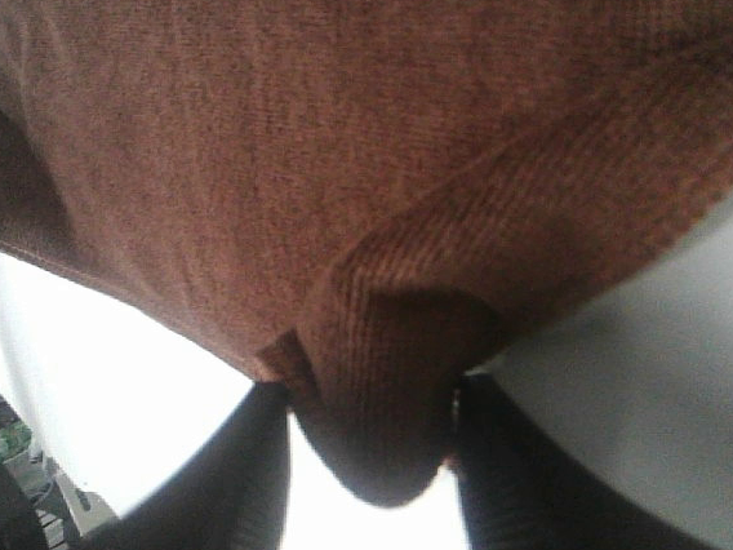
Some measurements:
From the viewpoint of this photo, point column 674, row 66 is 8.0 cm away.
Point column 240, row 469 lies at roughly 8.7 cm from the camera.
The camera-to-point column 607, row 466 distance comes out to 11.3 cm.
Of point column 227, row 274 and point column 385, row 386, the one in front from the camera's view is point column 385, row 386.
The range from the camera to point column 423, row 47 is 10.3 cm.
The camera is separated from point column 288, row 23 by 12.3 cm.
